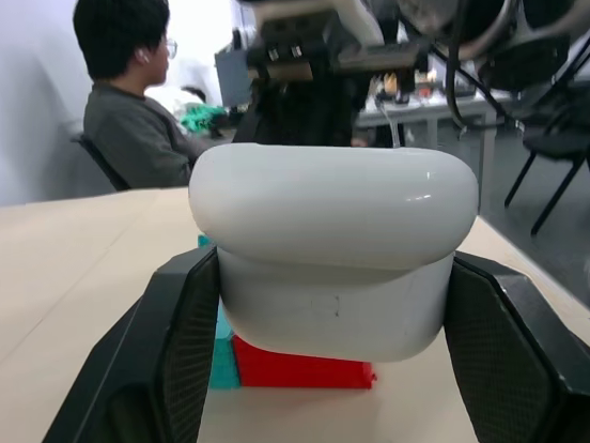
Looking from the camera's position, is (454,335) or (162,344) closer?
(162,344)

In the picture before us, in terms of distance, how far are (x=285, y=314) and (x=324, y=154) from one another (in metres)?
0.034

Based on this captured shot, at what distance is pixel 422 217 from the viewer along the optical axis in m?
0.072

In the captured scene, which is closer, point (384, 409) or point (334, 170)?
point (334, 170)

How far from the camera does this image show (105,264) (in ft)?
1.470

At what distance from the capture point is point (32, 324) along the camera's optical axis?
34.9cm

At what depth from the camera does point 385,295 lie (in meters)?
0.084

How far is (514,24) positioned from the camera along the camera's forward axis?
27.4 cm

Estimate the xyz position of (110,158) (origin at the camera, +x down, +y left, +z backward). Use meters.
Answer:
(-0.131, 0.389, -0.892)

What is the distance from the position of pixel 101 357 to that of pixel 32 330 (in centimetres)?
34.1

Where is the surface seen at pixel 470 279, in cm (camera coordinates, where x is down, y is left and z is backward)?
(1.1, -3.4, -8.2)

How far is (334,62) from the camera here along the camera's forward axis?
192 mm

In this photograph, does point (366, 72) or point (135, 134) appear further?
point (135, 134)

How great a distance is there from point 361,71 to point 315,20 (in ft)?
0.099

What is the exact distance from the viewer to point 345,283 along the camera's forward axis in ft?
0.278

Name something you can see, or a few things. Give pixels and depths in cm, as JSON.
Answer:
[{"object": "case", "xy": [334, 258], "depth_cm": 7.8}, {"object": "seated person", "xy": [133, 94], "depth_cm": 95.6}]

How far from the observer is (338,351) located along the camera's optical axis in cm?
9.0
